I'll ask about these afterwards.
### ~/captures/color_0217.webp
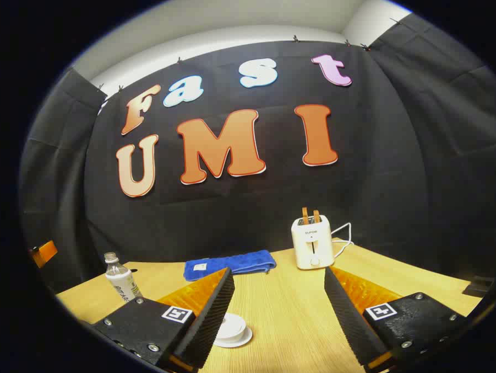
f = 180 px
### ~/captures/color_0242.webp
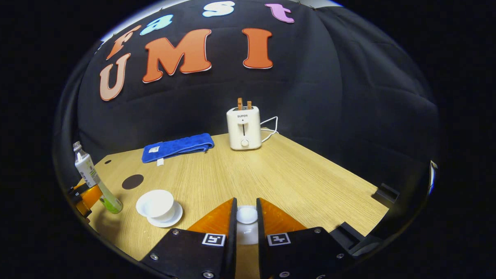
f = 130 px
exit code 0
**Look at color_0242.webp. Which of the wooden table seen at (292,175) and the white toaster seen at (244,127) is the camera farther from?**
The white toaster

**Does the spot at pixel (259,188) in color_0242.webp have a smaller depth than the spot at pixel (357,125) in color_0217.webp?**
Yes

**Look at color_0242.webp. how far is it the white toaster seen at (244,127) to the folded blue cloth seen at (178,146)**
Roughly 33.1 cm

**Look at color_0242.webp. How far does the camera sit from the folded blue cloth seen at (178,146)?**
Roughly 55.4 cm

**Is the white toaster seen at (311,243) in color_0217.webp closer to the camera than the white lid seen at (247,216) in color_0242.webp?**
No

